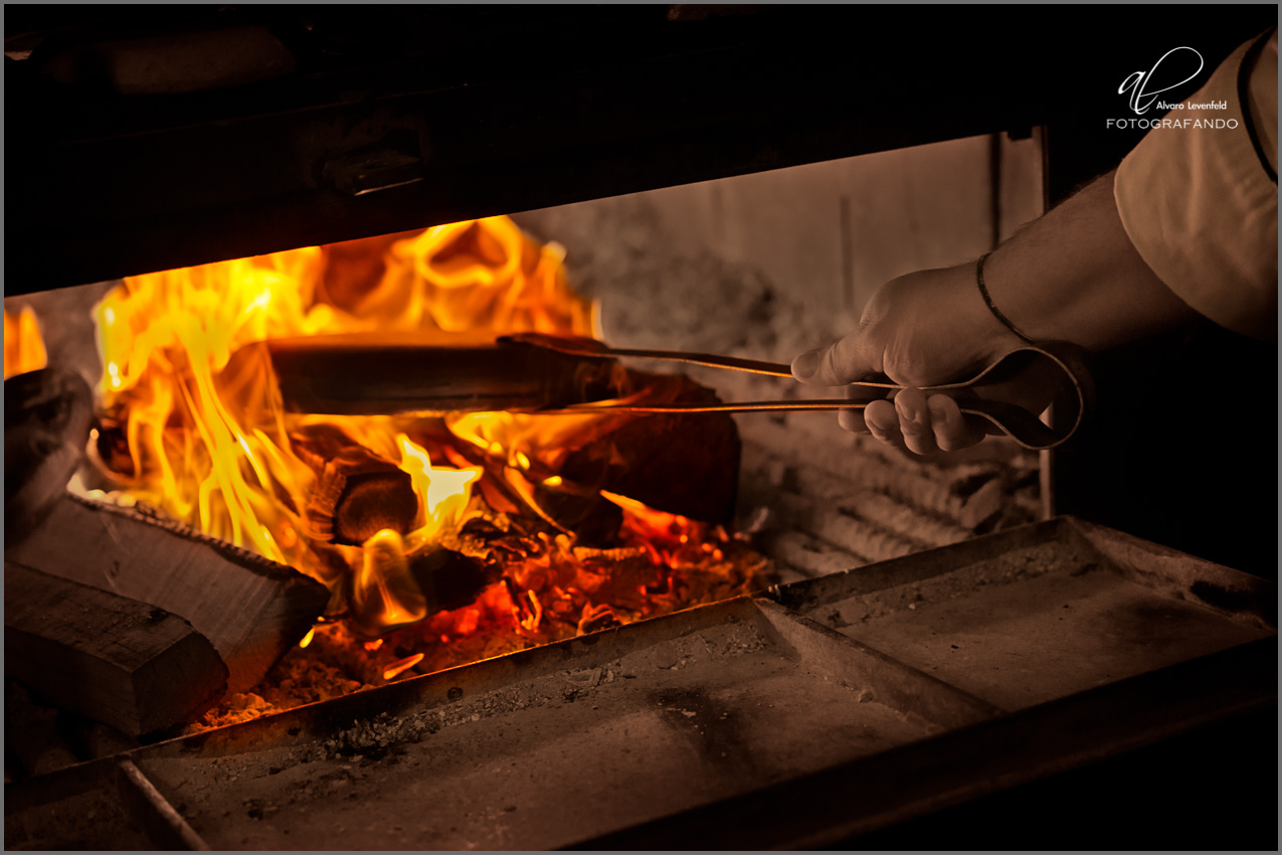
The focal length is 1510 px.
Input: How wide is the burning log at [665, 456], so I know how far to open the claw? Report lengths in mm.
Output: 132 mm
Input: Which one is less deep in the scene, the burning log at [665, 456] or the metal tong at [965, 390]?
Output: The metal tong
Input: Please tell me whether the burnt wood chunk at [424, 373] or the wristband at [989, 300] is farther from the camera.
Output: The burnt wood chunk
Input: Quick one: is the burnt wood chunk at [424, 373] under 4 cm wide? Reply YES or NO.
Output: NO
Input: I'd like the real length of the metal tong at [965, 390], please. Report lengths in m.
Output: 0.364 m
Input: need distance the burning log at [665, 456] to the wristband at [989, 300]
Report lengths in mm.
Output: 347 mm
